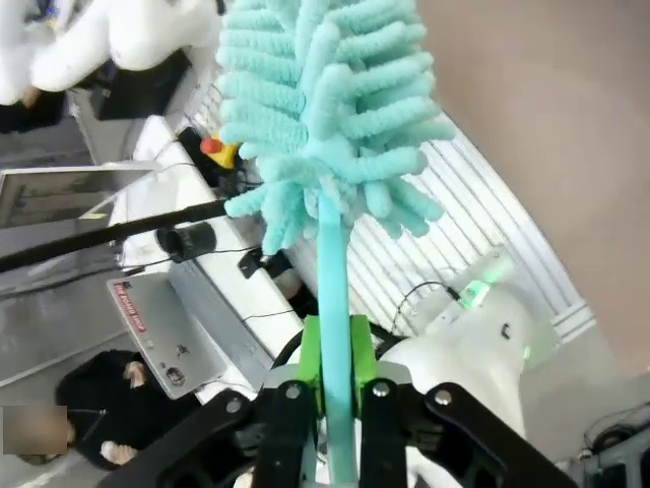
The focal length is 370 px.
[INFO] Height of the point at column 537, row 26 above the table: 0 cm
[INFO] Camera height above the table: 52 cm
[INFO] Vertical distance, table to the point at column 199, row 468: 49 cm
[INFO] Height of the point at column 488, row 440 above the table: 45 cm
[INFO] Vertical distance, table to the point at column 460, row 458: 45 cm
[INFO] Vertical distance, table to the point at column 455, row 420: 45 cm
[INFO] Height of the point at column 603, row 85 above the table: 0 cm
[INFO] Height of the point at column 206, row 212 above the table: 22 cm
